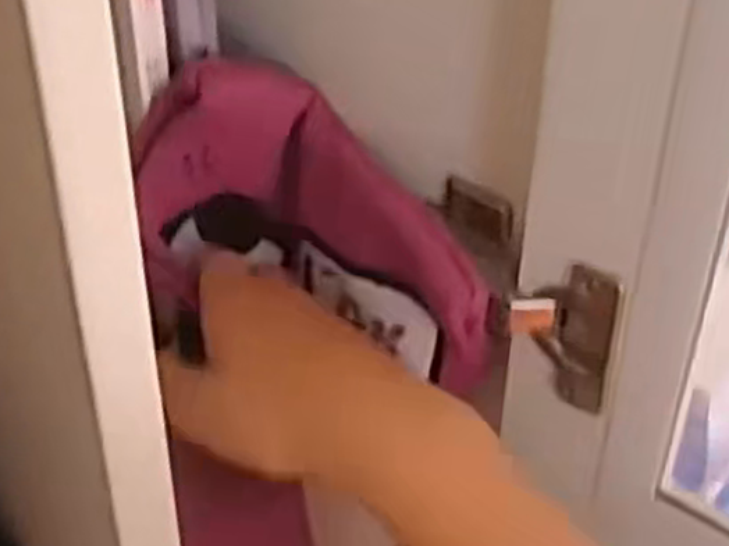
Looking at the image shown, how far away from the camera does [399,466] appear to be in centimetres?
32.5

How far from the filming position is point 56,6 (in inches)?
8.59

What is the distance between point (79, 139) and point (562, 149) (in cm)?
18.2

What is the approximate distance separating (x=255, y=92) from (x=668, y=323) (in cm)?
18.5

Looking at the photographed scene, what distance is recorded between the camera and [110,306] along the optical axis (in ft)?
0.87

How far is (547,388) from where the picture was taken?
1.373 ft

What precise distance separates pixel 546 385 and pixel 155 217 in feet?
0.55

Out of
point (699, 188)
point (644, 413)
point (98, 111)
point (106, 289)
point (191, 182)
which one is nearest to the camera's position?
point (98, 111)

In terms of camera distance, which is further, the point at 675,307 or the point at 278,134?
the point at 278,134

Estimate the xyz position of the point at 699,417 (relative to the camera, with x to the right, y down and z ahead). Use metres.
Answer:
(0.232, 0.102, 0.786)

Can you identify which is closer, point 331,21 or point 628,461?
point 628,461

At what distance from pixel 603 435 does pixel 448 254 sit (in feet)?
0.29

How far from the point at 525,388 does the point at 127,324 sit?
201 mm

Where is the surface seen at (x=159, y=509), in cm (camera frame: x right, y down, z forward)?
(-5.9, 6.8, 31.1)

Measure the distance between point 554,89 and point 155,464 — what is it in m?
0.17

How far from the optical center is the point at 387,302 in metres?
0.44

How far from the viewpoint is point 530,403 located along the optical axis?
42.9 cm

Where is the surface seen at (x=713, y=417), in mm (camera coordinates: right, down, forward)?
(239, 101, 780)

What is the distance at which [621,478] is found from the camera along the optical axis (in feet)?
1.35

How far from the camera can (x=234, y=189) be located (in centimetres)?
45.9

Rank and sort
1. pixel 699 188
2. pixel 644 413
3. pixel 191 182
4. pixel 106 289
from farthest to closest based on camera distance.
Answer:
pixel 191 182
pixel 644 413
pixel 699 188
pixel 106 289

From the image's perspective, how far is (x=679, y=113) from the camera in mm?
333

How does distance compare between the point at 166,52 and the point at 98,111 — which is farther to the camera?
the point at 166,52
